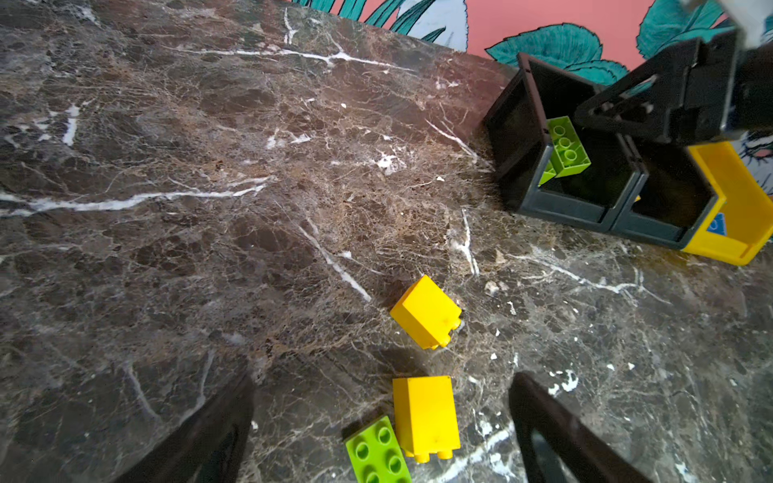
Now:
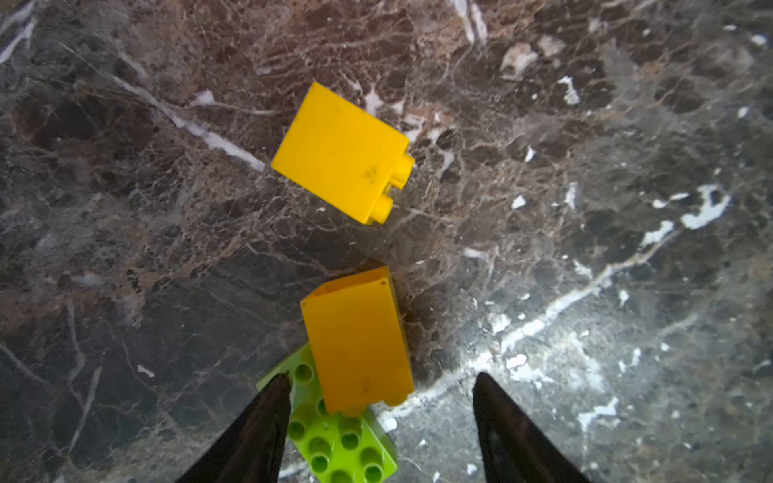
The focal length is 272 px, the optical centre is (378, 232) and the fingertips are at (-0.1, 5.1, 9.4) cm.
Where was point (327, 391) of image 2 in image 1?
[415, 439]
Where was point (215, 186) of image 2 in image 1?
[341, 301]
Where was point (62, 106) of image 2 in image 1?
[262, 229]
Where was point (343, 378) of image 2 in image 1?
[424, 431]
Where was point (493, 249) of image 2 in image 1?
[482, 380]
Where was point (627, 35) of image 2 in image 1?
[531, 292]
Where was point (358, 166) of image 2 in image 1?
[440, 316]
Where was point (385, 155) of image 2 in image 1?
[451, 315]
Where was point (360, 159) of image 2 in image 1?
[441, 313]
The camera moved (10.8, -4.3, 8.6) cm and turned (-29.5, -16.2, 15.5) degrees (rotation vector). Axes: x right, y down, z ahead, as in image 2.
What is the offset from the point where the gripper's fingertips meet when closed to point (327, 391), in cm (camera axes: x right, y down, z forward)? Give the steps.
Same point in image 1: (415, 439)
Lens distortion: small
With the camera's turn undone = (415, 439) rotated by (29.5, 16.2, -15.5) degrees = (515, 255)
Parallax in x = 515 - 327 = 188 px
Pixels from centre = 515 - 378 = 137 px
Depth = (focal length * move right - pixels from centre * move ahead) / parallax = (272 * 10.8 - 137 * 8.6) / 188 = (2937.6 - 1178.2) / 188 = 1759.4 / 188 = 9.4 cm
Right of the camera ~ -1.7 cm
Down from the camera ~ 5.1 cm
From the fingertips = (right, down, depth) - fingertips = (-1.7, 5.1, 9.4) - (-0.1, 5.1, 9.4) = (-1.6, 0.0, 0.0) cm
Is that point where the fingertips would close? yes
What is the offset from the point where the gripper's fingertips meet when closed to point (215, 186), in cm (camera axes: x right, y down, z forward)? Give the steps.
Same point in image 1: (341, 301)
Lens distortion: small
With the camera's turn undone = (341, 301) rotated by (29.5, 16.2, -15.5) degrees = (420, 155)
Parallax in x = 420 - 215 = 205 px
Pixels from centre = 420 - 378 = 42 px
Depth = (focal length * move right - pixels from centre * move ahead) / parallax = (272 * 10.8 - 42 * 8.6) / 205 = (2937.6 - 361.2) / 205 = 2576.4 / 205 = 12.6 cm
Right of the camera = (x - centre x) * depth / focal length = (215 - 378) * 12.6 / 272 = -7.6 cm
Down from the camera = (y - centre y) * depth / focal length = (186 - 232) * 12.6 / 272 = -2.1 cm
From the fingertips = (right, down, depth) - fingertips = (-7.6, -2.1, 12.6) - (-0.1, 5.1, 9.4) = (-7.5, -7.2, 3.2) cm
Is that point where the fingertips would close? no
